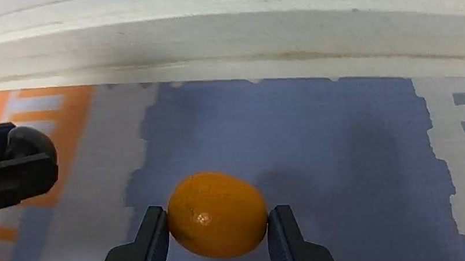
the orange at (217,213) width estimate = 3.2 centimeters
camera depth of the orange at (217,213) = 10.9 centimeters
